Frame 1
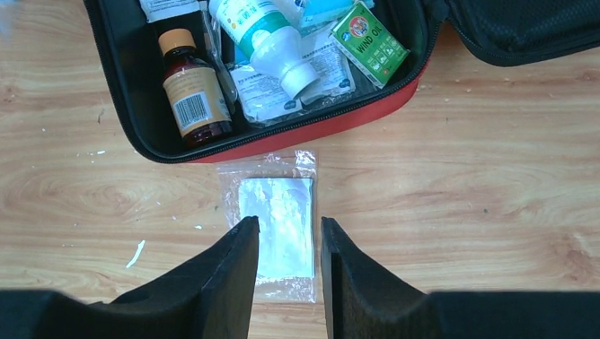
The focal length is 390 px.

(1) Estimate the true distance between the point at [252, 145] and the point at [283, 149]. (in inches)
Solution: 2.6 in
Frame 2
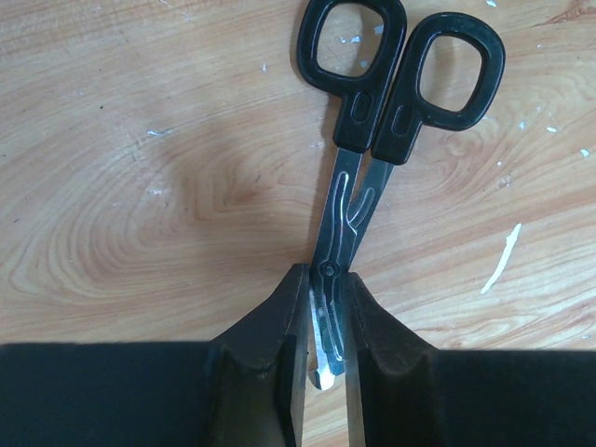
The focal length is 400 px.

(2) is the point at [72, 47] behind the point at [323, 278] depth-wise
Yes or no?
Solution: no
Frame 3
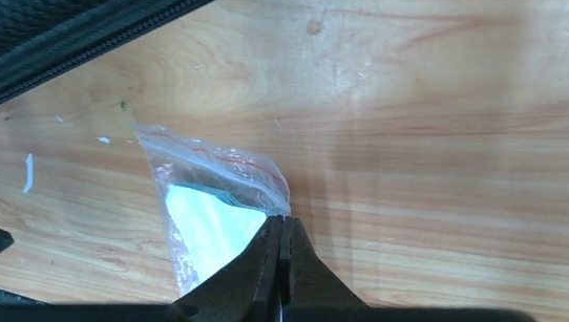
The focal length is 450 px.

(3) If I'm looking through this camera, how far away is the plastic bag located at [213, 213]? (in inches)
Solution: 7.3 in
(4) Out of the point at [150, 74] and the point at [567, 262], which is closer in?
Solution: the point at [567, 262]
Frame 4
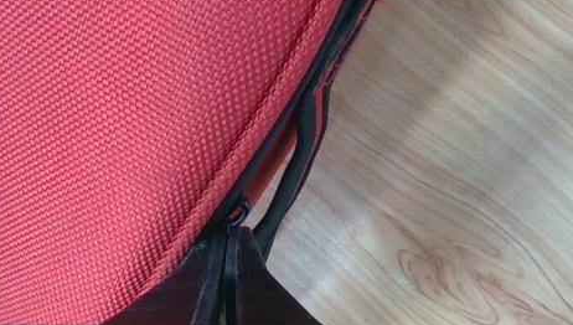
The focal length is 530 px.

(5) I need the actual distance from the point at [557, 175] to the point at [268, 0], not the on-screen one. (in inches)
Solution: 5.3 in
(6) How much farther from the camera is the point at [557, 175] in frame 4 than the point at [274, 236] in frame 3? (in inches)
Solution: 2.8 in
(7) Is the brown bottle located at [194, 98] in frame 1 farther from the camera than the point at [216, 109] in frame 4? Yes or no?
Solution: yes
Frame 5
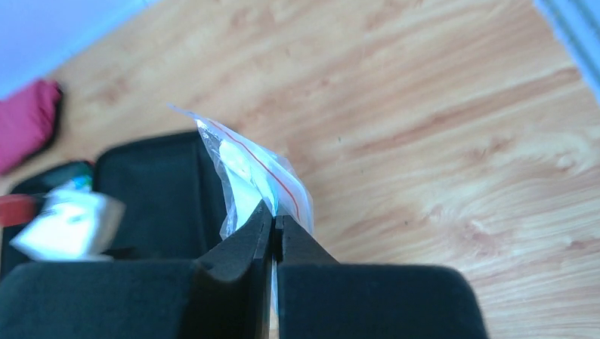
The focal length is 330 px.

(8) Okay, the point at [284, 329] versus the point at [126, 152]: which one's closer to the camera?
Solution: the point at [284, 329]
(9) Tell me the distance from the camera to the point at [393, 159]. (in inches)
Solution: 15.9 in
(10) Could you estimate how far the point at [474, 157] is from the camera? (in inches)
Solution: 14.6 in
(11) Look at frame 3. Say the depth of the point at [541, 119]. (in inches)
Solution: 5.1 in
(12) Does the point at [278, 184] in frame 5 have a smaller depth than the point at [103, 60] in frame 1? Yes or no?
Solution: yes
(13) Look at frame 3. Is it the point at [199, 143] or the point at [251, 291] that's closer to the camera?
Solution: the point at [251, 291]
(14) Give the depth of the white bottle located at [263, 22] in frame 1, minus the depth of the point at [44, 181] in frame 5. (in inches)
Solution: -10.2 in
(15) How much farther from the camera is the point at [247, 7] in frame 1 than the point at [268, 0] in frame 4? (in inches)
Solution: 7.1 in
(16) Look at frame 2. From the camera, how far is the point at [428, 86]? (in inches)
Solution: 5.3 in
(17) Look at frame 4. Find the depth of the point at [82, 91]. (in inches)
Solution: 5.0 in
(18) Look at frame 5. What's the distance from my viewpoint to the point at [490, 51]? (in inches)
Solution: 15.1 in
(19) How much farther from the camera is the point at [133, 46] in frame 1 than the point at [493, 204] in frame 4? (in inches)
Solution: 4.3 in
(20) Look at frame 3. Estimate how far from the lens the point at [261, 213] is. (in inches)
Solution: 6.9 in
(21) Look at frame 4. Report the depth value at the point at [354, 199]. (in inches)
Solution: 8.4 in
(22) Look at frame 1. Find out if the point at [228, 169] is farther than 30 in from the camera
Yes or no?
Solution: no
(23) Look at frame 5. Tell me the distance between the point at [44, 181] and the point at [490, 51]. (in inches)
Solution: 27.9 in
